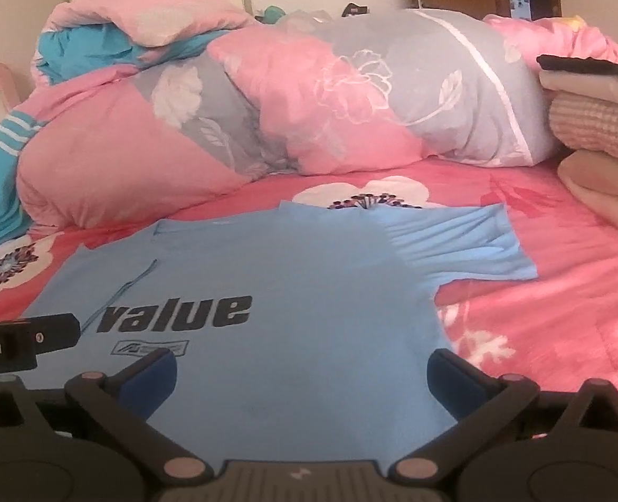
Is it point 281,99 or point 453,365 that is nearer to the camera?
point 453,365

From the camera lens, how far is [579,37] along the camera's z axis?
51.3cm

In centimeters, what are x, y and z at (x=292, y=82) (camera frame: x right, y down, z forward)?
(-2.4, -24.7, 53.9)

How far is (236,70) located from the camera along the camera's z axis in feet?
1.805

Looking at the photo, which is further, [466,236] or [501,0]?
[501,0]

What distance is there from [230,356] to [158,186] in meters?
0.364

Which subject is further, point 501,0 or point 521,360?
point 501,0

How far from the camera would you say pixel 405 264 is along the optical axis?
0.384 metres

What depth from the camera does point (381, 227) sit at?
460 mm

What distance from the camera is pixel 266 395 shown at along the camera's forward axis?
263 millimetres

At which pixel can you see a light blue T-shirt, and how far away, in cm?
(293, 295), 37.0 cm

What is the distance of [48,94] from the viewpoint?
1.831 ft

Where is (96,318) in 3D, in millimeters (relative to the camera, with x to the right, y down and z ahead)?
(-230, 72, 380)

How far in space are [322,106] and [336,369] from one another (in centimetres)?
39.6

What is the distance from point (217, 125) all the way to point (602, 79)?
0.544m

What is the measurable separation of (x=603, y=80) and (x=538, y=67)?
18.5 cm

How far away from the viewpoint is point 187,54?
60.2cm

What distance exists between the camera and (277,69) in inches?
21.38
